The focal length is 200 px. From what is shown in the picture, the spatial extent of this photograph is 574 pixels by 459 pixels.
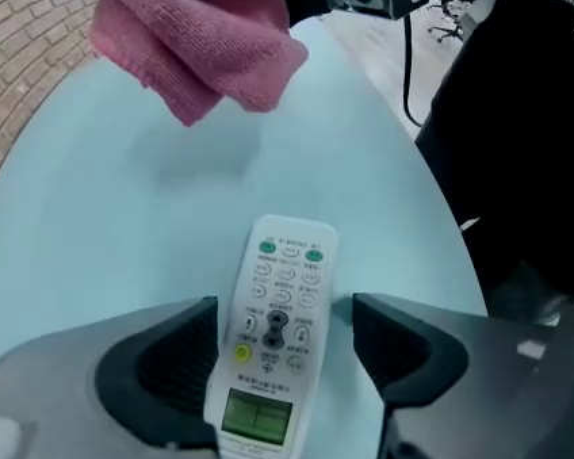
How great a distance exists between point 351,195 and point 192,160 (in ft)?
0.422

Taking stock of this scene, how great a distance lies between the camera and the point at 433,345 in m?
0.042

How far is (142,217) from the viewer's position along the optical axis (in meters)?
0.139

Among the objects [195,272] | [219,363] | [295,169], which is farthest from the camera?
[295,169]

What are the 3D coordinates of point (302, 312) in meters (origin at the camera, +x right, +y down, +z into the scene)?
(0.008, 0.042, 0.101)

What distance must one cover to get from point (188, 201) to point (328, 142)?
4.56 inches

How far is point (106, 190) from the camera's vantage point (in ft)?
0.497

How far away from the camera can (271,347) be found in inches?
3.79

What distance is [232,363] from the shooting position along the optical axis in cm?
9.5

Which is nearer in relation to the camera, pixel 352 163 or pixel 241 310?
pixel 241 310

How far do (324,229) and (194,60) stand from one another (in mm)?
102

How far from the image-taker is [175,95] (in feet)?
0.214

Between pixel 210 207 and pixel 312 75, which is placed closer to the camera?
pixel 210 207

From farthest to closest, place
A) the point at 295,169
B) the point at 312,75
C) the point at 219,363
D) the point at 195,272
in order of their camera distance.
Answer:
the point at 312,75 → the point at 295,169 → the point at 195,272 → the point at 219,363

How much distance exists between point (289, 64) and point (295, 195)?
82 mm

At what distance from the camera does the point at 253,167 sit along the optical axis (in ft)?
0.483

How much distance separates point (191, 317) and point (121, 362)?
0.030m

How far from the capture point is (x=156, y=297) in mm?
119

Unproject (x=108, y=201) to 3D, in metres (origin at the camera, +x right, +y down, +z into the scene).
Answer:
(-0.159, -0.020, 0.147)

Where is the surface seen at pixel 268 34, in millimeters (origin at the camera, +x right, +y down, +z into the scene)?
(-7, -76, 58)

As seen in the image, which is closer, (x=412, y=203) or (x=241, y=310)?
(x=241, y=310)

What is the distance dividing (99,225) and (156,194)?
6.2 centimetres

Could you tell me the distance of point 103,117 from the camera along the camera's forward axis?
0.195 metres
